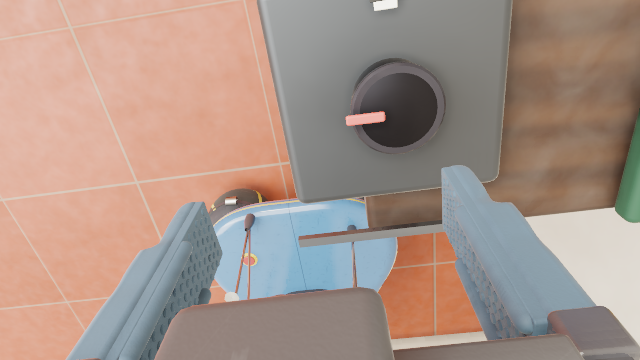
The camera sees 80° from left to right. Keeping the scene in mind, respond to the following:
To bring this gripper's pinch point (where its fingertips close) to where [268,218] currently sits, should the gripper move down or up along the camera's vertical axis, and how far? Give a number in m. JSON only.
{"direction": "down", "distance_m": 0.091}

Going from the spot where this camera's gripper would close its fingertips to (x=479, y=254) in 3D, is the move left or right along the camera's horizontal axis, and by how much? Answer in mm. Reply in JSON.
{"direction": "right", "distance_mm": 42}

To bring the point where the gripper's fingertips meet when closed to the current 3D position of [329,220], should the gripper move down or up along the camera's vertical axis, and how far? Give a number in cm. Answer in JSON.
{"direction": "down", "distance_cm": 9.7}

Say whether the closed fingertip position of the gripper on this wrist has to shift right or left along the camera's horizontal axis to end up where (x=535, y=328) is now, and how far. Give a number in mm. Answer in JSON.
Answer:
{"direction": "right", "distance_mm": 44}

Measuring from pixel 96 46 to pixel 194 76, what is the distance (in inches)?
11.11

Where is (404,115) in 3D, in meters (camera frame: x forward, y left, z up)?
(0.292, -0.065, 0.049)

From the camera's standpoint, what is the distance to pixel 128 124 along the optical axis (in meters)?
1.202

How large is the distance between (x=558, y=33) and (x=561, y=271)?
1.044ft

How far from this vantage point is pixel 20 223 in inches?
54.71

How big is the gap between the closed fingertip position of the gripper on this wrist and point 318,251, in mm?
951

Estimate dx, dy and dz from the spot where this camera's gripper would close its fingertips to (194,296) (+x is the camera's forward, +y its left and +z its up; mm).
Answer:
(-23, 47, -28)

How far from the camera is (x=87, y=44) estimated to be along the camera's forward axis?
1.089m

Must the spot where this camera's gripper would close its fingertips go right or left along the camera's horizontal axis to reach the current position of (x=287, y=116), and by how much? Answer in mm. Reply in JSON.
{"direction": "left", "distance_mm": 31}

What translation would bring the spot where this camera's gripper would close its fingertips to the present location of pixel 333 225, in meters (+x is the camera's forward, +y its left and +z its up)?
(0.889, -0.035, -0.111)

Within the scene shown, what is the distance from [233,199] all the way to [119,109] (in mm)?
461

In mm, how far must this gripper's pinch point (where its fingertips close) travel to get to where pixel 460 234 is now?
54

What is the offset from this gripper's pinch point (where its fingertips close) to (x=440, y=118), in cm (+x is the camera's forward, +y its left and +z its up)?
(13.9, -9.2, 6.2)

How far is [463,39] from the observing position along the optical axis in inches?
12.00

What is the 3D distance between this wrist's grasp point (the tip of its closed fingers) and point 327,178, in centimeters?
20.9

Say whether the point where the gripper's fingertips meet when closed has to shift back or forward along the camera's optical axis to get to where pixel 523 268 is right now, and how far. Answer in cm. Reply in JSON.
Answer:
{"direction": "back", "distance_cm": 6.4}
